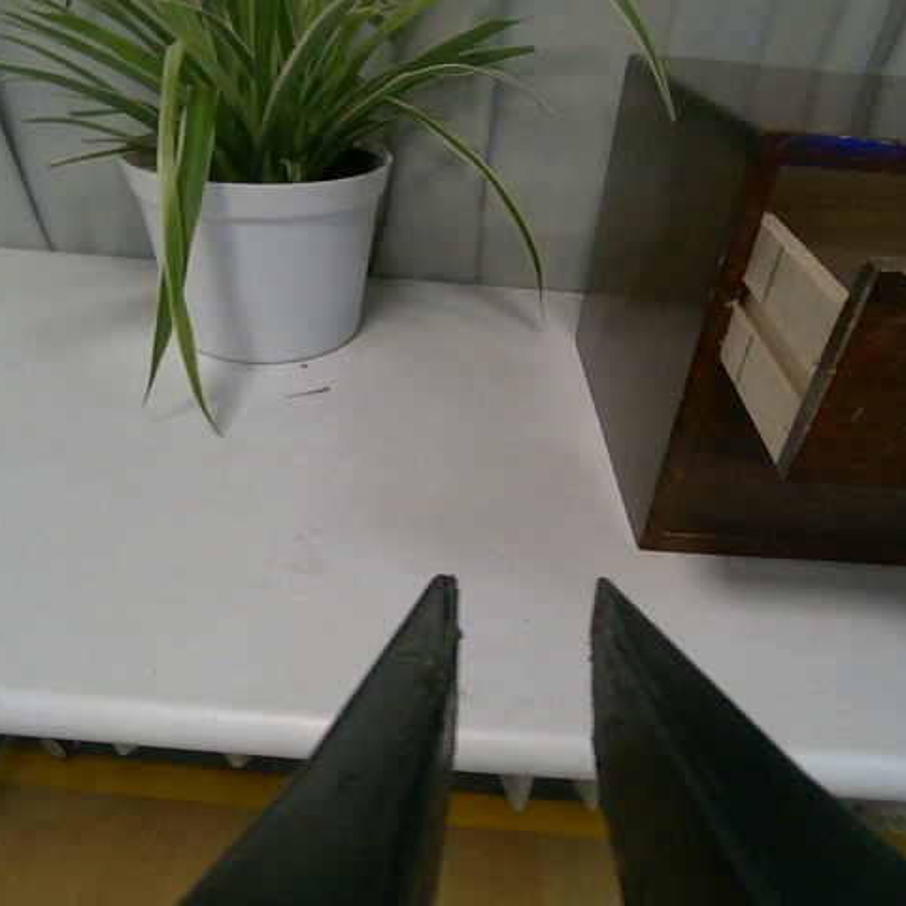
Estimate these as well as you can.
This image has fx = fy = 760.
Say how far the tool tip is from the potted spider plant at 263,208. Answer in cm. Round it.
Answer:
43
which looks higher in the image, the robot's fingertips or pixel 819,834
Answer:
the robot's fingertips
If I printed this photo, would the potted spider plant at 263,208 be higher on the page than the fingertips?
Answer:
yes
